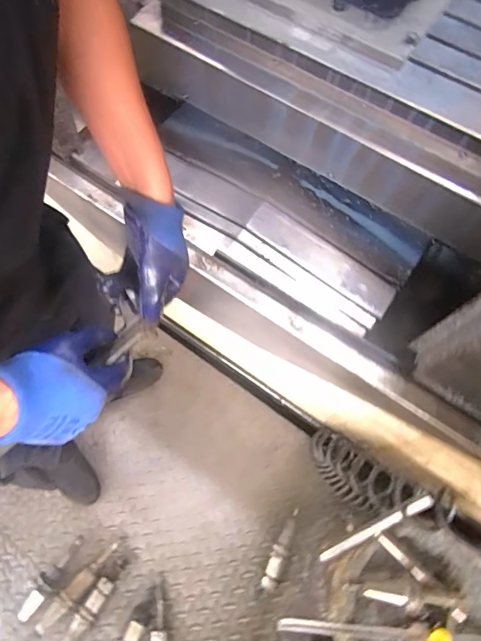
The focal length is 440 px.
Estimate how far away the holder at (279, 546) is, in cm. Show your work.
Endpoints: (296, 509), (267, 593)
Actual span ≈ 22.3 cm
Apparent span = √((296 − 267)² + (593 − 509)²) = 89 px
Depth = focal length × actual span ÷ apparent span = 440 × 22.3 ÷ 89 = 110.2 cm
